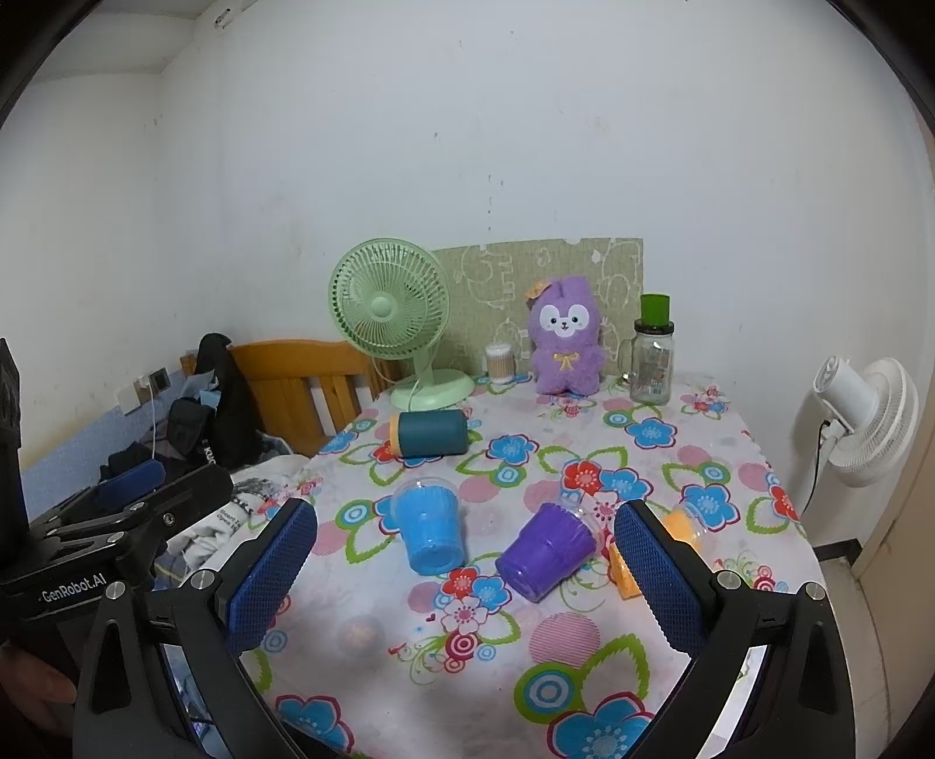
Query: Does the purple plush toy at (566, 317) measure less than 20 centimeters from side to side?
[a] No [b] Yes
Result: b
